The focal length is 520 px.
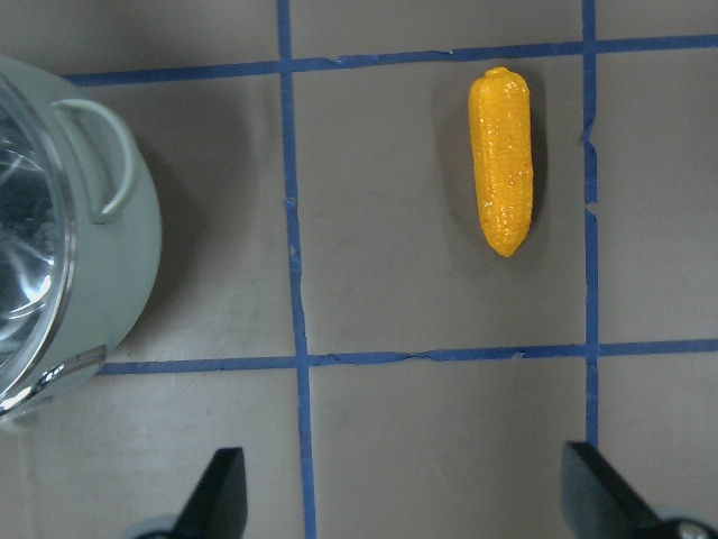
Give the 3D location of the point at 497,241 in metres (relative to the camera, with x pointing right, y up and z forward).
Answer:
(0.099, 0.018, 0.392)

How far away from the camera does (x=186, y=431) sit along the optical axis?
44.1cm

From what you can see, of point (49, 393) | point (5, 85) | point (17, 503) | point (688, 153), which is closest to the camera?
point (5, 85)

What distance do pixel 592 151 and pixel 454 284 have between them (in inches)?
5.91

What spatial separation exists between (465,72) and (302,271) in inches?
8.00

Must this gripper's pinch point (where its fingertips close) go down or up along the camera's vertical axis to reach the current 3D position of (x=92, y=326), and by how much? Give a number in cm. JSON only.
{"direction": "up", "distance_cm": 2.2}

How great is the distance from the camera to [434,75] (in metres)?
0.41

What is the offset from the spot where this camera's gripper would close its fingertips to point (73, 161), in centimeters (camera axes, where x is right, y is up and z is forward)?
(-17.7, 11.9, 13.4)

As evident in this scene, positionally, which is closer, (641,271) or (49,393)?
(49,393)

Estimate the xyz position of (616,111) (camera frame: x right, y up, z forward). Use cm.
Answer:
(19.5, 12.0, 40.3)

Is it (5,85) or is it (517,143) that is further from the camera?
(517,143)

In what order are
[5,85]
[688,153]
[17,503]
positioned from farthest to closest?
[17,503]
[688,153]
[5,85]

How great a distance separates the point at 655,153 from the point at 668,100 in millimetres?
41

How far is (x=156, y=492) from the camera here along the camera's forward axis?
0.45 metres

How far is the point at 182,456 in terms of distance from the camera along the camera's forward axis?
44.3 cm

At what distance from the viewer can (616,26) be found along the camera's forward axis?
0.40 meters

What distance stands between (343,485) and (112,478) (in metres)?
0.20

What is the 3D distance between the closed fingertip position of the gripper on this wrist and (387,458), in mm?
295

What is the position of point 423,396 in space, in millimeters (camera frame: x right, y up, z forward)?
(48, -109, 430)

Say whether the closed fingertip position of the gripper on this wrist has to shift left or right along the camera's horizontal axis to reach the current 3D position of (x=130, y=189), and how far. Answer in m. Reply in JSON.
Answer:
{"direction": "left", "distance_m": 0.149}

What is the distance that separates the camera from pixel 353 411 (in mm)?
434

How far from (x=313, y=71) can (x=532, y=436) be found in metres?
0.34

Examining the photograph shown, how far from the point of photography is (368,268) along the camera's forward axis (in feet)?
1.39

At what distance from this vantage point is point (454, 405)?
1.410 feet

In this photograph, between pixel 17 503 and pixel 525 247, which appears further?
pixel 17 503

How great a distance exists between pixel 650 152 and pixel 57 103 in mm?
414

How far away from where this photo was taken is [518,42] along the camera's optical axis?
40.1cm
